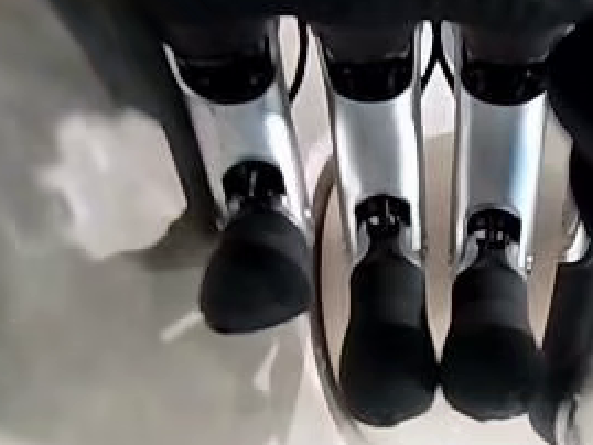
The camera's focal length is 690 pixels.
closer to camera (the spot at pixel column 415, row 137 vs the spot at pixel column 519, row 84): The spot at pixel column 519, row 84
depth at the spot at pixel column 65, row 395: 4.2 inches
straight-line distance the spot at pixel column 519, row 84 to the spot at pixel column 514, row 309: 1.6 inches
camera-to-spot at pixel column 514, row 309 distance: 5.0 inches
